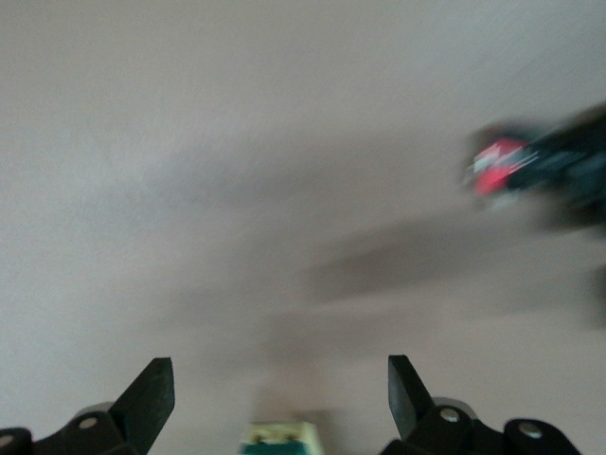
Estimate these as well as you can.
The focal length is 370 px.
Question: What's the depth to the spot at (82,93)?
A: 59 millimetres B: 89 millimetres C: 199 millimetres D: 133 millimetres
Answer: C

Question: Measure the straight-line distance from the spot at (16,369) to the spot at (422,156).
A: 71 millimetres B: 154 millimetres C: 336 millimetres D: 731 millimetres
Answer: C

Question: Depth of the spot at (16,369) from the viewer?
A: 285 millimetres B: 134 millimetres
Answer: A

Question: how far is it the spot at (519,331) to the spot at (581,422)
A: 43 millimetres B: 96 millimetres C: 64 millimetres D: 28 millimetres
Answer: C

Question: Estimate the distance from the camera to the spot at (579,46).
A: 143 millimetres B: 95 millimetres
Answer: A

